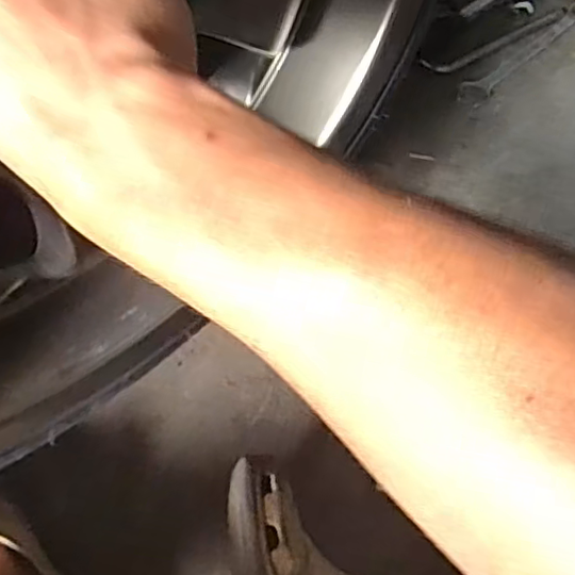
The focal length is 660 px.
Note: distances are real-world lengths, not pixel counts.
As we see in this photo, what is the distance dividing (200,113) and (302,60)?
30.5 centimetres

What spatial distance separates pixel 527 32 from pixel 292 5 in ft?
2.323

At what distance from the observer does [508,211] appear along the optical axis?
0.779m

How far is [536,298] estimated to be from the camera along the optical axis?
0.114 m

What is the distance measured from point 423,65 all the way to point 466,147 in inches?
6.84

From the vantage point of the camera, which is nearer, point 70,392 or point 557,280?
point 557,280

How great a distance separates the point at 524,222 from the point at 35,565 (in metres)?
0.601

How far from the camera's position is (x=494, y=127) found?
82.9 cm

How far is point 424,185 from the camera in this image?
81.0 centimetres

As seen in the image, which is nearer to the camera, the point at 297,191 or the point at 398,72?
the point at 297,191

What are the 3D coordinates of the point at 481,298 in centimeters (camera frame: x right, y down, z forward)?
(3.4, 0.2, 11.6)

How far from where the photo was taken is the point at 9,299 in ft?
1.398

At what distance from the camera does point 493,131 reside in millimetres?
828

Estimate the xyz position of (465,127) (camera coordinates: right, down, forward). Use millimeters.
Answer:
(232, -208, 832)

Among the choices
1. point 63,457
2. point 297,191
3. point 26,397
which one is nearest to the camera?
point 297,191

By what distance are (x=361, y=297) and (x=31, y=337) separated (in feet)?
1.122

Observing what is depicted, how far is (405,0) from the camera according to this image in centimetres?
39.0

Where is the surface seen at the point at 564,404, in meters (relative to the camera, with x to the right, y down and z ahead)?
(0.044, 0.018, 0.104)

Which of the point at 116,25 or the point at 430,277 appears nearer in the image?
the point at 430,277

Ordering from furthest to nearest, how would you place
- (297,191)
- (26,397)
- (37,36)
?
(26,397) → (37,36) → (297,191)

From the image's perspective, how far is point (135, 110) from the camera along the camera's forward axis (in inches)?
6.29

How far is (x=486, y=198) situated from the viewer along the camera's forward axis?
2.585 ft

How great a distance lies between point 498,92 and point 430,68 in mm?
105
